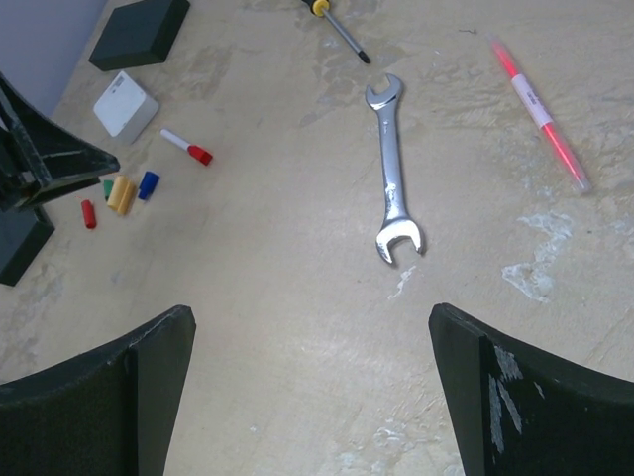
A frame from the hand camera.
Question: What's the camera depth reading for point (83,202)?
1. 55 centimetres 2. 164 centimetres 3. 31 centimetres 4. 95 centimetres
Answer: 1.

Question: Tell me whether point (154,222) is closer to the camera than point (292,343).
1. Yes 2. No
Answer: 2.

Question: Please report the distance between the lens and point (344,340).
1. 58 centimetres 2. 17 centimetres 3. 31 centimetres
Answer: 3.

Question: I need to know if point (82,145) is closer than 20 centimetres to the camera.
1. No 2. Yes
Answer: 1.

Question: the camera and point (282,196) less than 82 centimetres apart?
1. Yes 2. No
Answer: 1.

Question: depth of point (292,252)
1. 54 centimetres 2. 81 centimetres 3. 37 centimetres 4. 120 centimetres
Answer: 3.

